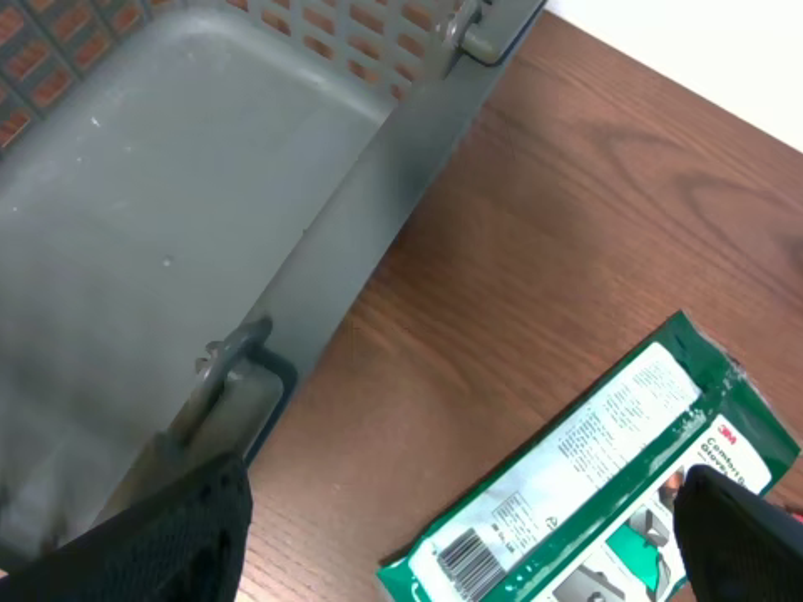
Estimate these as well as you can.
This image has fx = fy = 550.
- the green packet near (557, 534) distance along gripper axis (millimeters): 181
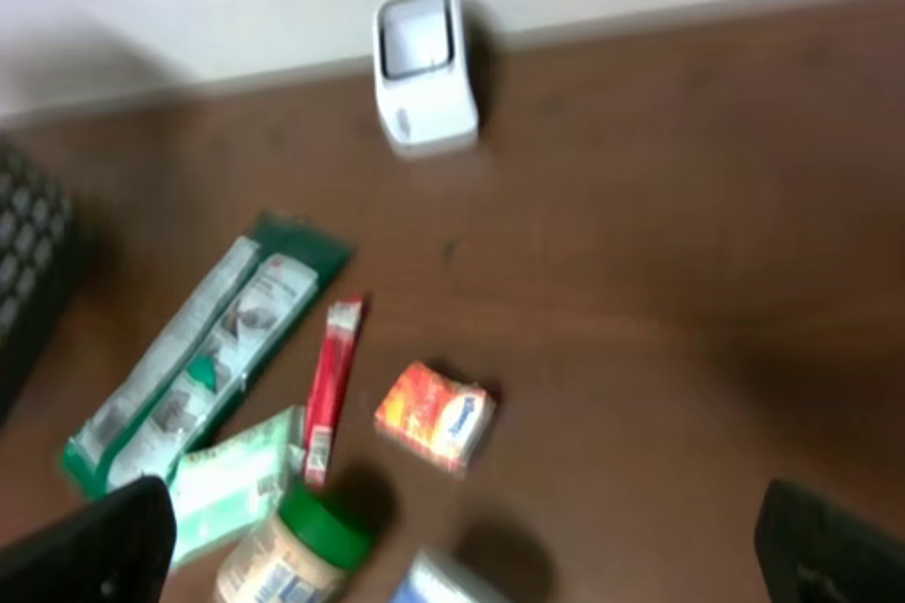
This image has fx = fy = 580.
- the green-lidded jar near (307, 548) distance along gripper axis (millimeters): 191
